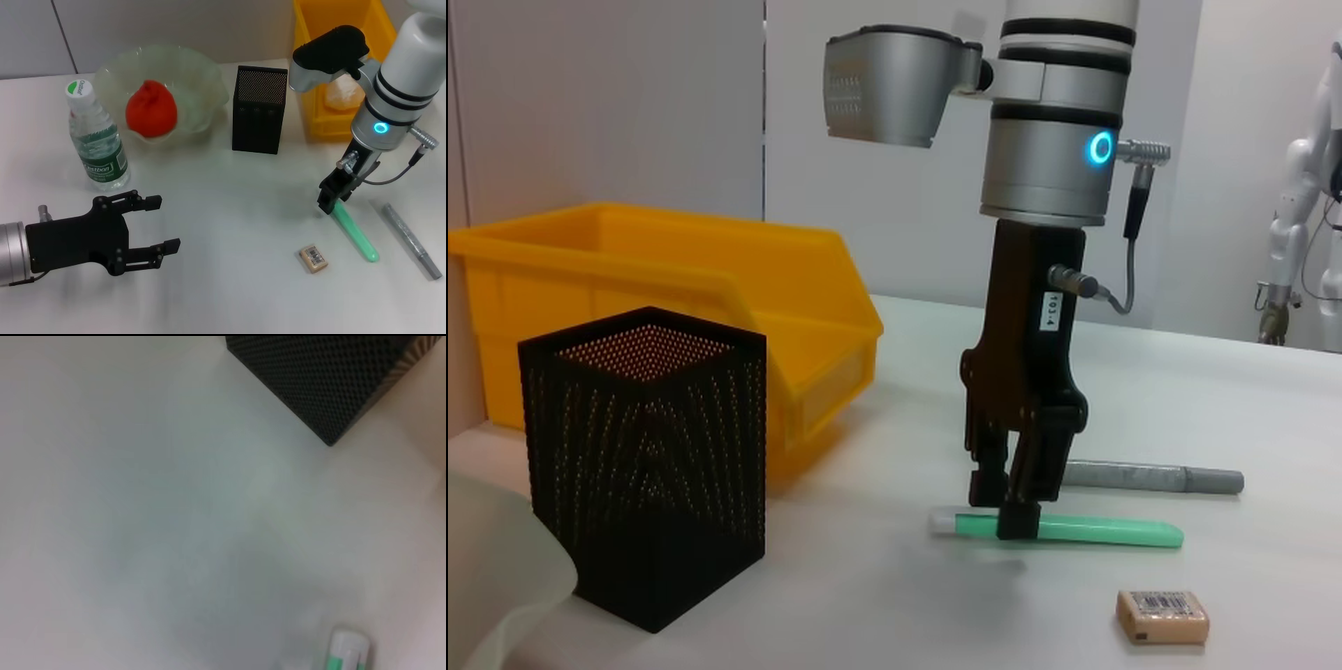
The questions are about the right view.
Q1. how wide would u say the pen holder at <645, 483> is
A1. 9.8 centimetres

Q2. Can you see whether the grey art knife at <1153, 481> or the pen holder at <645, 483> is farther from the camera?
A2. the grey art knife

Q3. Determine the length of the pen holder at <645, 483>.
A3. 14.0 centimetres

